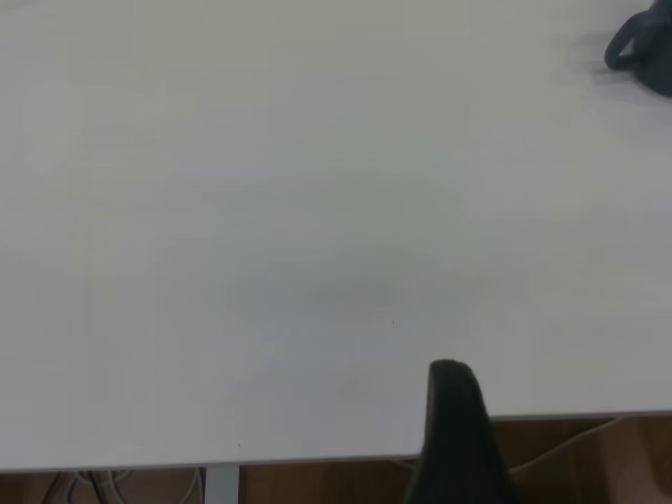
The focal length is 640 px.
lens-to-surface at 609,26 distance (inches): 24.4
lens-to-surface at 447,169 distance (inches): 21.8
lens-to-surface at 378,231 distance (inches): 20.8
